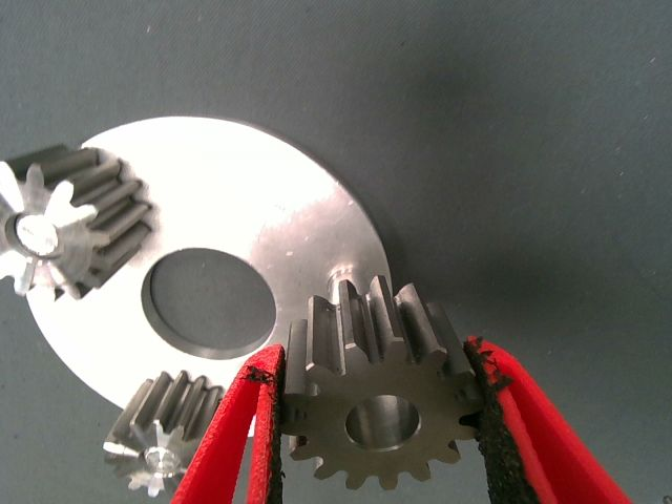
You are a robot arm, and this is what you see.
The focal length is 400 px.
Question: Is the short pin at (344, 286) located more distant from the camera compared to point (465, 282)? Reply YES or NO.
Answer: NO

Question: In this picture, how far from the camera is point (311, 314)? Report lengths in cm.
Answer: 9.1 cm

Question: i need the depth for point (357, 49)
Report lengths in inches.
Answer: 5.0 in

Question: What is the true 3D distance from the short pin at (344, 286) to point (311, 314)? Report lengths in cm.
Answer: 1.1 cm

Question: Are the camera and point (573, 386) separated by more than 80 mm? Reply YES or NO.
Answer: YES

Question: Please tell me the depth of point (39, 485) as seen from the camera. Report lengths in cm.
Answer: 20.4 cm

